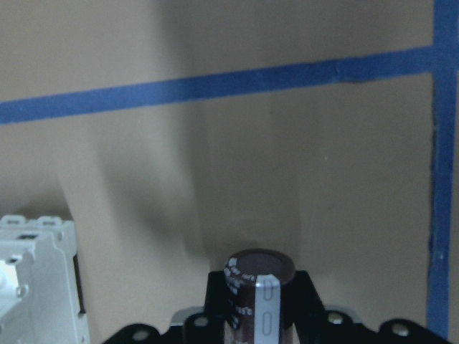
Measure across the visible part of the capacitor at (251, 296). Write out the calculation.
Physical size ≈ 2.5 cm
Edge pixels: (228, 296), (290, 296)
Size in the image = 290 - 228 = 62 px
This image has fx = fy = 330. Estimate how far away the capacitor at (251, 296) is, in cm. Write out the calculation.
Distance from the camera = focal length * physical size / size in the image = 330 * 2.5 / 62 = 13.3 cm
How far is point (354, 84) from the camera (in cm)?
13.7
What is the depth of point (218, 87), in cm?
14.0
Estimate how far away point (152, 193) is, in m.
0.153
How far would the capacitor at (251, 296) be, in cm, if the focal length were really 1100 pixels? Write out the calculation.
Distance from the camera = focal length * physical size / size in the image = 1100 * 2.5 / 62 = 44.4 cm
